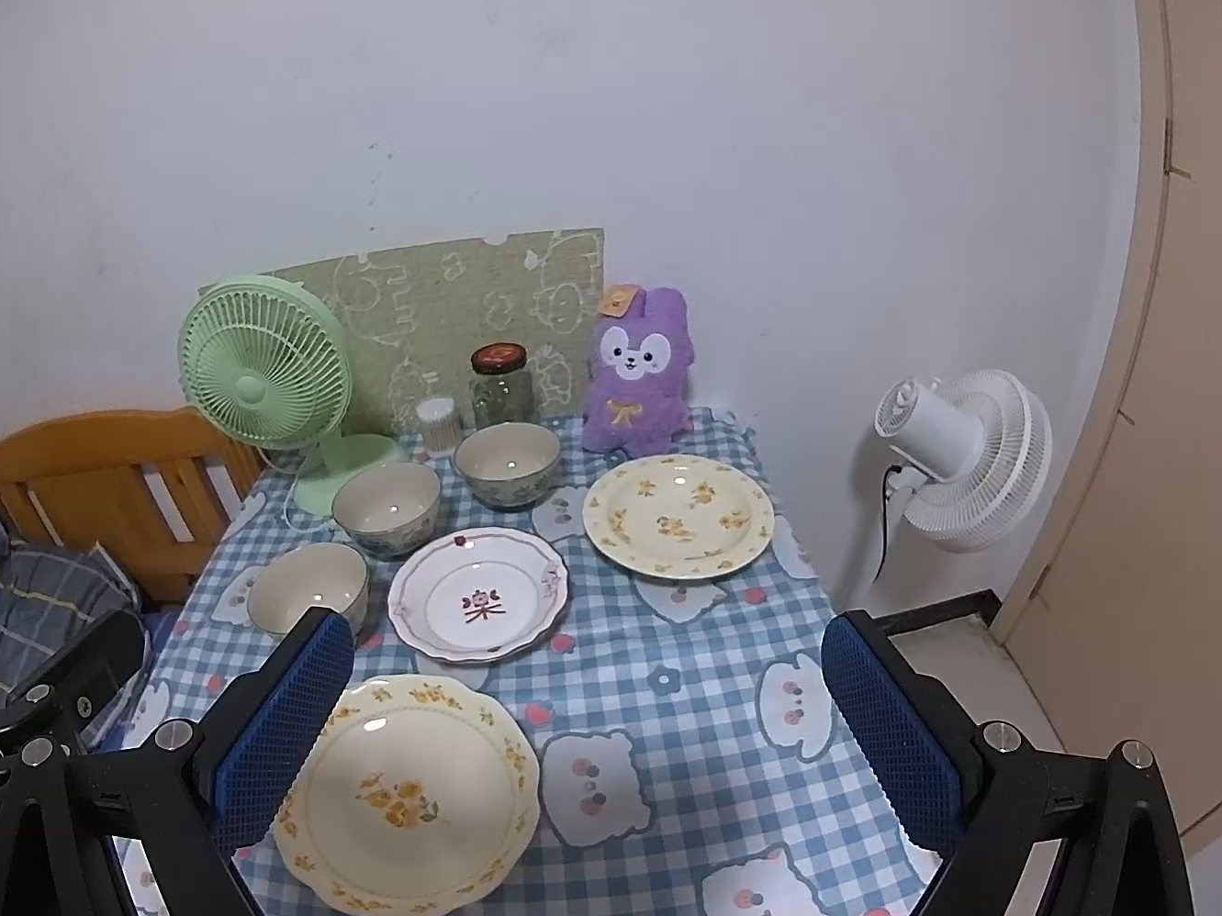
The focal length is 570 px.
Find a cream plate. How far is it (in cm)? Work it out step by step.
Location: (660, 516)
Endpoints: (584, 517), (773, 517)
Apparent span = 773 - 584 = 189 px
True span ≈ 20.6 cm
Depth = focal length · true span / apparent span = 570 · 20.6 / 189 = 62.1 cm
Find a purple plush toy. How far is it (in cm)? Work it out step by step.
Location: (634, 407)
Endpoints: (590, 366), (685, 375)
Apparent span = √((685 - 590)² + (375 - 366)²) = 95 px
True span ≈ 12.3 cm
Depth = focal length · true span / apparent span = 570 · 12.3 / 95 = 73.8 cm
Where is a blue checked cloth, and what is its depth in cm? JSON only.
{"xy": [756, 864], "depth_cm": 31.2}
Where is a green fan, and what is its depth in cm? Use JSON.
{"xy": [262, 350], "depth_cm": 50.9}
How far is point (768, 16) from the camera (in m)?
0.540
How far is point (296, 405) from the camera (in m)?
0.555
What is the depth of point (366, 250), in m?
0.683
